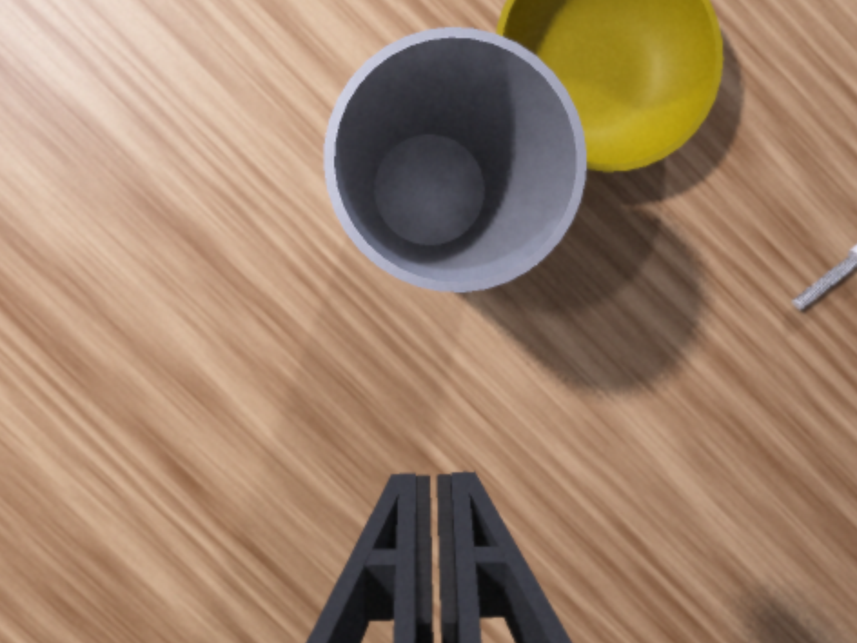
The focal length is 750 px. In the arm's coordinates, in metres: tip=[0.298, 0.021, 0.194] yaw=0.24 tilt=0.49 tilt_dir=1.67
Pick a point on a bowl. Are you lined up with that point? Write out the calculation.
Bowl: at (621, 44)
Going straight down, the gripper lands at: (396, 343)
Offset right in the image ≈ 0.104 m
Offset up in the image ≈ 0.130 m
Image right, in the arm's axes = (cos(yaw), sin(yaw)) = (cos(0.24), sin(0.24)) = (0.971, 0.238)
Image up, in the arm's axes = (-sin(yaw), cos(yaw)) = (-0.238, 0.971)
Move = offset right · image right + offset up · image up = 0.104 · (0.971, 0.238) + 0.130 · (-0.238, 0.971) = (0.070, 0.151) m
Goal = tip + move = (0.298, 0.021) + (0.070, 0.151) = (0.368, 0.172) m
Length of the move = √(0.070² + 0.151²) = 0.166 m
Lined up (within 0.02 m)? 0.166 ≥ 0.02, so no
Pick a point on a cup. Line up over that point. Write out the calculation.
Cup: at (454, 158)
Going straight down, the gripper lands at: (396, 343)
Offset right in the image ≈ 0.028 m
Offset up in the image ≈ 0.081 m
Image right, in the arm's axes = (cos(yaw), sin(yaw)) = (cos(0.24), sin(0.24)) = (0.971, 0.238)
Image up, in the arm's axes = (-sin(yaw), cos(yaw)) = (-0.238, 0.971)
Move = offset right · image right + offset up · image up = 0.028 · (0.971, 0.238) + 0.081 · (-0.238, 0.971) = (0.008, 0.085) m
Goal = tip + move = (0.298, 0.021) + (0.008, 0.085) = (0.306, 0.106) m
Length of the move = √(0.008² + 0.085²) = 0.085 m
Lined up before the move (within 0.02 m)? 0.085 ≥ 0.02, so no
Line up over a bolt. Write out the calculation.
Bolt: at (834, 275)
Going straight down, the gripper lands at: (396, 343)
Offset right in the image ≈ 0.199 m
Offset up in the image ≈ 0.024 m
Image right, in the arm's axes = (cos(yaw), sin(yaw)) = (cos(0.24), sin(0.24)) = (0.971, 0.238)
Image up, in the arm's axes = (-sin(yaw), cos(yaw)) = (-0.238, 0.971)
Move = offset right · image right + offset up · image up = 0.199 · (0.971, 0.238) + 0.024 · (-0.238, 0.971) = (0.188, 0.071) m
Goal = tip + move = (0.298, 0.021) + (0.188, 0.071) = (0.486, 0.092) m
Length of the move = √(0.188² + 0.071²) = 0.201 m
Lined up before the move (within 0.02 m)? 0.201 ≥ 0.02, so no
